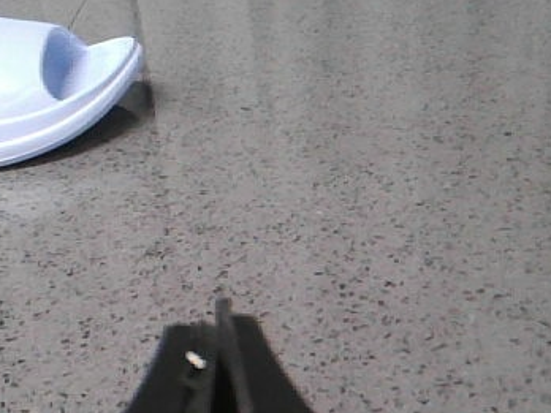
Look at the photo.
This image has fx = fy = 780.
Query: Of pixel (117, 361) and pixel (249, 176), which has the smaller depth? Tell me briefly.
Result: Checking pixel (117, 361) against pixel (249, 176), the one with less depth is pixel (117, 361).
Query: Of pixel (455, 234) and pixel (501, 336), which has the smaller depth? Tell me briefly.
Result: Checking pixel (455, 234) against pixel (501, 336), the one with less depth is pixel (501, 336).
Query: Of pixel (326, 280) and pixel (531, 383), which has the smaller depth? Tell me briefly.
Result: Checking pixel (326, 280) against pixel (531, 383), the one with less depth is pixel (531, 383).
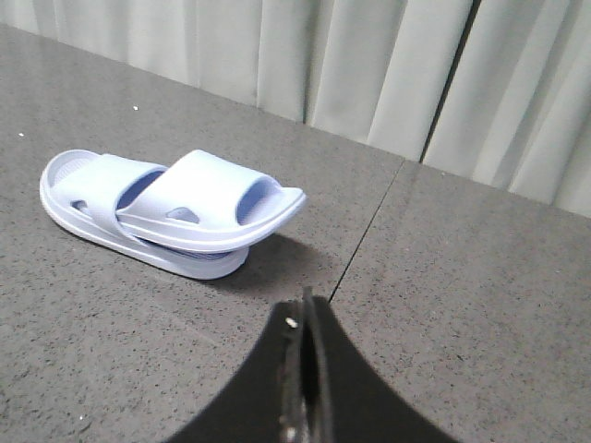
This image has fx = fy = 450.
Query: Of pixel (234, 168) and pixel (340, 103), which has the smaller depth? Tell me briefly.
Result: Checking pixel (234, 168) against pixel (340, 103), the one with less depth is pixel (234, 168).
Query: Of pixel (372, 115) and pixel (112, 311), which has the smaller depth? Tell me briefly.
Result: Checking pixel (372, 115) against pixel (112, 311), the one with less depth is pixel (112, 311).
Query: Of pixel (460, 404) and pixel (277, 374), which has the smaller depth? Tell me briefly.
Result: Checking pixel (460, 404) against pixel (277, 374), the one with less depth is pixel (277, 374).
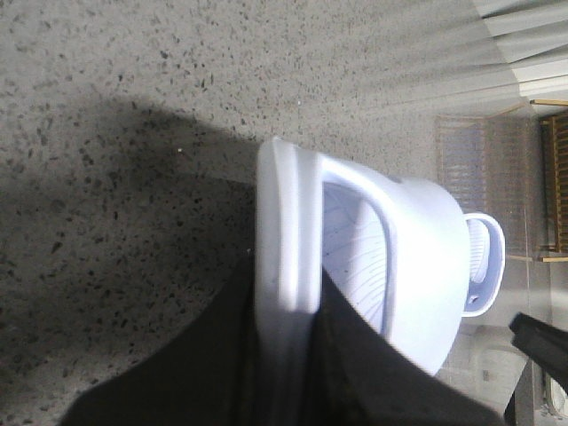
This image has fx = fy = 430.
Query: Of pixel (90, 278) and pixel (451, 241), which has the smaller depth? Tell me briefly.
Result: Checking pixel (90, 278) against pixel (451, 241), the one with less depth is pixel (90, 278).
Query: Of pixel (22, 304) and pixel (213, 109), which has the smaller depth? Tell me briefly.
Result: Checking pixel (22, 304) against pixel (213, 109), the one with less depth is pixel (22, 304).
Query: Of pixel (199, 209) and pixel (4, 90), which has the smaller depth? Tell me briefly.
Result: Checking pixel (199, 209) against pixel (4, 90), the one with less depth is pixel (4, 90).
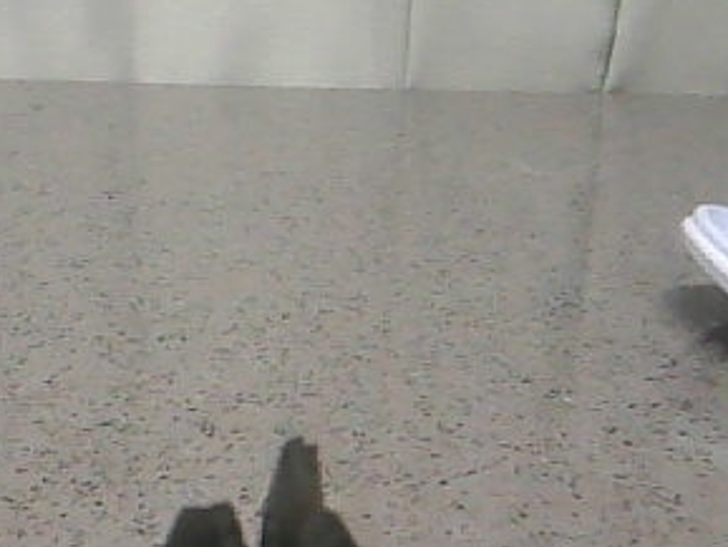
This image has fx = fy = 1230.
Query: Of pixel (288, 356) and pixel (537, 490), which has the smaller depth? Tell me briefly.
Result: Checking pixel (288, 356) against pixel (537, 490), the one with less depth is pixel (537, 490).
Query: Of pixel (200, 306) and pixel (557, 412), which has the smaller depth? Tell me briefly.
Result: Checking pixel (200, 306) against pixel (557, 412), the one with less depth is pixel (557, 412).
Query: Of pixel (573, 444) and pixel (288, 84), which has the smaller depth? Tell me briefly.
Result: Checking pixel (573, 444) against pixel (288, 84), the one with less depth is pixel (573, 444).
